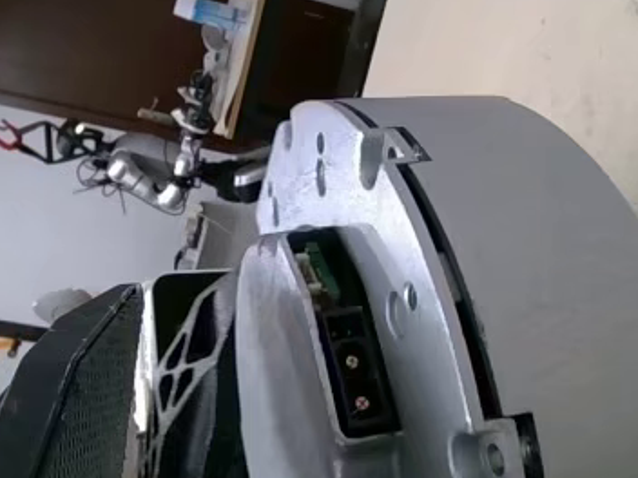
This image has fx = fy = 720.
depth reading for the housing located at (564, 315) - 6.9 cm
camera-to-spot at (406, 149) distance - 7.6 cm
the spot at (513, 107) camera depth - 8.4 cm
